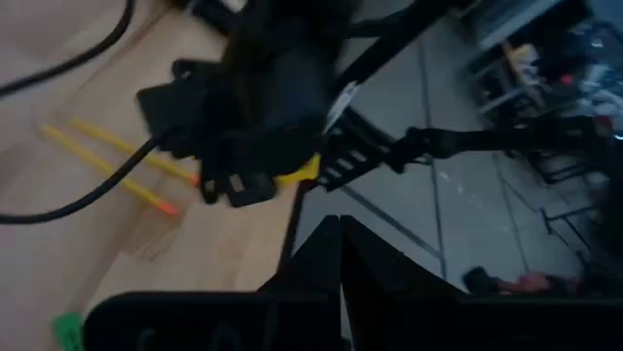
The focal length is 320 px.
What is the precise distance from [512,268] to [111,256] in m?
3.75

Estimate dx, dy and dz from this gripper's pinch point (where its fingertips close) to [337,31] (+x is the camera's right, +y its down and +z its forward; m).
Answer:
(0.008, -0.131, 0.131)

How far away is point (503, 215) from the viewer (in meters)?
3.70

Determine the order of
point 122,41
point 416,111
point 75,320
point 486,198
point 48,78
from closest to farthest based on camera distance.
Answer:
point 75,320
point 48,78
point 122,41
point 416,111
point 486,198

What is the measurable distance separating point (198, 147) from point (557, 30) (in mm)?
5857

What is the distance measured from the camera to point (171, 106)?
271 millimetres

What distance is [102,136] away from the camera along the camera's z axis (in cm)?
38.0

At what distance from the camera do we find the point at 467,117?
14.475 ft

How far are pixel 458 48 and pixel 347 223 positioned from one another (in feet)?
19.58

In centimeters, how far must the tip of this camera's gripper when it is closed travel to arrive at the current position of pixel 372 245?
2.9

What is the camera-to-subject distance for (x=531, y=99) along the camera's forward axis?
4.40 meters

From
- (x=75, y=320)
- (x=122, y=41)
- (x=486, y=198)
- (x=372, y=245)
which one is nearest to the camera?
(x=372, y=245)

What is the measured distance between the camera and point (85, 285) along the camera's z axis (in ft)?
1.02

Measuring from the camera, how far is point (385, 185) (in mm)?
2349

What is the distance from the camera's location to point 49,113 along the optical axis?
35.4 centimetres

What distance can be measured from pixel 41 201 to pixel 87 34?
9.73 inches

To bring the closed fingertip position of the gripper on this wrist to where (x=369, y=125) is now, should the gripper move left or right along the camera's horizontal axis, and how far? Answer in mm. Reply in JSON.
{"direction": "right", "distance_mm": 129}

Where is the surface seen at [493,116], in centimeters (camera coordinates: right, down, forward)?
(276.8, -95.2, 482.6)

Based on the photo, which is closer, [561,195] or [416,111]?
[416,111]

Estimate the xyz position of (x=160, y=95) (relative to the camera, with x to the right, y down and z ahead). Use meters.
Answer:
(-0.134, -0.073, 0.274)

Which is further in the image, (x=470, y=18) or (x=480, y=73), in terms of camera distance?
(x=470, y=18)

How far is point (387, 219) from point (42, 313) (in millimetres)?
2056

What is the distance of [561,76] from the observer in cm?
440.0

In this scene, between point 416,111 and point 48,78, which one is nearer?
point 48,78

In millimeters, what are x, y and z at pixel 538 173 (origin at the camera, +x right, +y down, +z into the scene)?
(3788, -89, 5249)

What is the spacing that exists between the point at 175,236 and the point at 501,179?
469.1 centimetres

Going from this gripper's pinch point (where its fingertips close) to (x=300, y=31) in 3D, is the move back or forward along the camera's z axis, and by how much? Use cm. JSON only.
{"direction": "forward", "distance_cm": 11.4}
